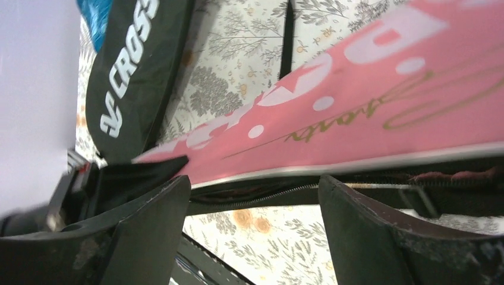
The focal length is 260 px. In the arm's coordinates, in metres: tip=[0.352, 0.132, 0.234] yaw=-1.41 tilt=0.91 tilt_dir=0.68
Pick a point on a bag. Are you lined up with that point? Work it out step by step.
Bag: at (137, 60)
Spot straight below the gripper: (348, 140)
Gap right in the image ≈ -0.345 m
Gap up in the image ≈ 0.130 m
Image right, in the arm's axes = (cos(yaw), sin(yaw)) = (cos(-1.41), sin(-1.41)) = (0.160, -0.987)
Image up, in the arm's axes = (-sin(yaw), cos(yaw)) = (0.987, 0.160)
Move = gap right × image right + gap up × image up = -0.345 × (0.160, -0.987) + 0.130 × (0.987, 0.160) = (0.073, 0.361) m
Target = tip + move = (0.352, 0.132) + (0.073, 0.361) = (0.425, 0.493) m
Distance to move = √(0.073² + 0.361²) = 0.368 m
Lined up (within 0.02 m)? 0.368 ≥ 0.02, so no
